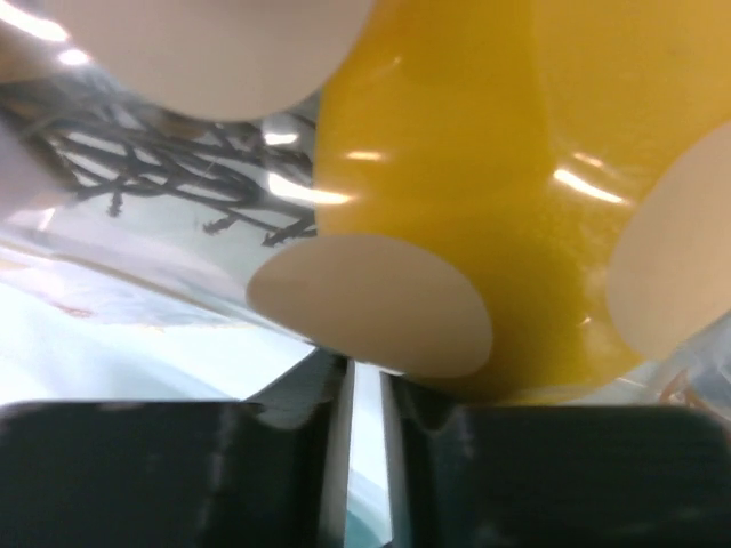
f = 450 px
the depth at the surface at <690, 478>? Use centimetres.
about 3.1 cm
the depth at the surface at <78, 325>? Use centimetres.
about 29.0 cm
the depth at the surface at <281, 370>? Use centimetres.
about 22.1 cm
